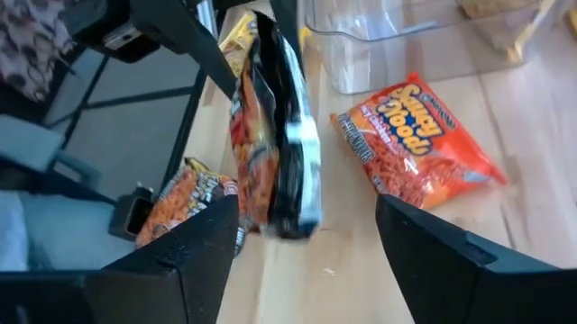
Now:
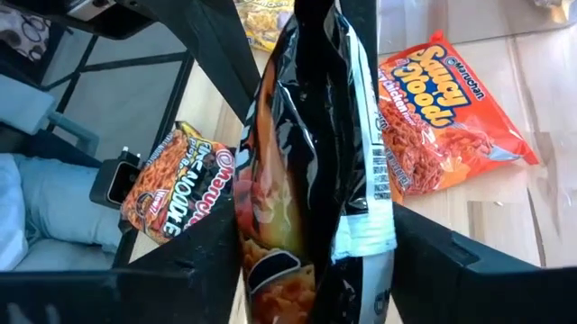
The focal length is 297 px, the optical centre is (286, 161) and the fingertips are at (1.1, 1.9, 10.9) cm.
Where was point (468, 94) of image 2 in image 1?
[442, 125]
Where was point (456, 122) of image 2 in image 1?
[434, 150]
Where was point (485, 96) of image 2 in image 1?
[456, 126]
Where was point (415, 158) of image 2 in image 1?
[400, 183]
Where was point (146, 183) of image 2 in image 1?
[160, 215]
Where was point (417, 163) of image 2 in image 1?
[402, 187]
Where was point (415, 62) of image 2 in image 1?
[395, 99]
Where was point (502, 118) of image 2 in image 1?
[472, 144]
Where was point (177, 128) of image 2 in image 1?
[186, 164]
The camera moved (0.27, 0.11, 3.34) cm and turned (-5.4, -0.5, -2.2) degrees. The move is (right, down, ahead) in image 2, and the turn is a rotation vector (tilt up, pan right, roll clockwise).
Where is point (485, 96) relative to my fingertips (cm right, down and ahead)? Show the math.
Match in image 1: (456, 126)
Lens distortion: small, but there's too little parallax to triangulate reliably
Estimated depth ≈ 23.9 cm
Right of the camera ≈ 16.3 cm
Down from the camera ≈ -5.3 cm
From the fingertips = (right, down, depth) − fingertips = (16.3, -5.3, 23.9) − (1.1, 1.9, 10.9) = (15.2, -7.2, 13.0) cm
Between the fingers? no
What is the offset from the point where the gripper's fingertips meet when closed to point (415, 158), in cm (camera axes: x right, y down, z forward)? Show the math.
Match in image 1: (400, 183)
Lens distortion: small
Without the rotation = (400, 183) rotated by (5.4, 0.5, 2.2) degrees = (402, 159)
Shift in x = 402 − 415 = -13 px
Pixels from centre = 402 − 286 = 116 px
Depth = (focal length × move right − pixels from centre × move ahead) / shift = (297 × 0.27 − 116 × 3.34) / (-13) = (80.19 − 387.44) / (-13) = -307.25 / (-13) = 23.6 cm
Right of the camera = (x − centre x) × depth / focal length = (415 − 286) × 23.6 / 297 = 10.3 cm
Down from the camera = (y − centre y) × depth / focal length = (158 − 161) × 23.6 / 297 = -0.2 cm
From the fingertips = (right, down, depth) − fingertips = (10.3, -0.2, 23.6) − (1.1, 1.9, 10.9) = (9.2, -2.1, 12.7) cm
Between the fingers? no
